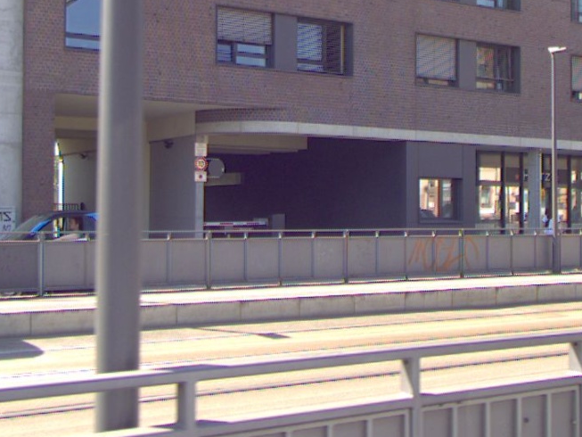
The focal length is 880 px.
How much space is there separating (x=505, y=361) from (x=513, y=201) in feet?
88.3

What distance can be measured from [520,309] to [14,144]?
1446cm

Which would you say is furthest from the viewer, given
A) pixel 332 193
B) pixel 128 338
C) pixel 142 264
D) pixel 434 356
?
pixel 332 193

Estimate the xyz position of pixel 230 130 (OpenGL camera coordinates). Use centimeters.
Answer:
(-229, 315, -3274)

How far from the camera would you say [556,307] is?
14096 millimetres

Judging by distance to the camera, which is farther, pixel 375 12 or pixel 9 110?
pixel 375 12

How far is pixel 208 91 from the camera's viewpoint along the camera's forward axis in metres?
25.5

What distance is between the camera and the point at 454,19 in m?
30.6

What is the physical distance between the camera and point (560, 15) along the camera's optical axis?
110 ft

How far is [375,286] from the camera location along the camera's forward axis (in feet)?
45.4

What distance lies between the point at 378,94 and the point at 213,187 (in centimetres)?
1395

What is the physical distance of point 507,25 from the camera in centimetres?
3199

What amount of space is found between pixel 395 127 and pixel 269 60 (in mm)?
5144

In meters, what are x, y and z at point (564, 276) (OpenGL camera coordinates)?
(4.96, -1.01, -16.23)

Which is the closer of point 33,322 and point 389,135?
point 33,322

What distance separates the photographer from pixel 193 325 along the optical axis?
1160 cm

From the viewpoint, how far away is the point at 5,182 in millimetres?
22626

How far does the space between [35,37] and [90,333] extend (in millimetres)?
13961

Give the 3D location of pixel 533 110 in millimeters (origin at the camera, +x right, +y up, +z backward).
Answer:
(8946, 3875, -32792)

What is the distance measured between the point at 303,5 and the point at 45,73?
864 cm

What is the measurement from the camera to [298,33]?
27.7 metres

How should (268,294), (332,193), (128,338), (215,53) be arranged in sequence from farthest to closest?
1. (332,193)
2. (215,53)
3. (268,294)
4. (128,338)

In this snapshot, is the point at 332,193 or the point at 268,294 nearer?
the point at 268,294
